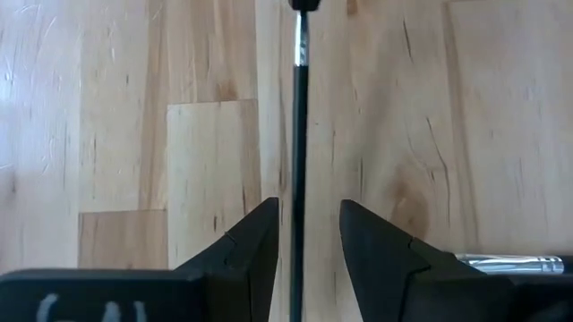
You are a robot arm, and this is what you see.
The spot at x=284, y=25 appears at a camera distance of 13.8 centimetres.
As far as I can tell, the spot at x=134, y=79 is 14.0 centimetres from the camera.
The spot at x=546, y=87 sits 12.9 centimetres from the camera.
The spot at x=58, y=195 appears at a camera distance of 13.8 centimetres.
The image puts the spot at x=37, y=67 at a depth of 14.4 centimetres.
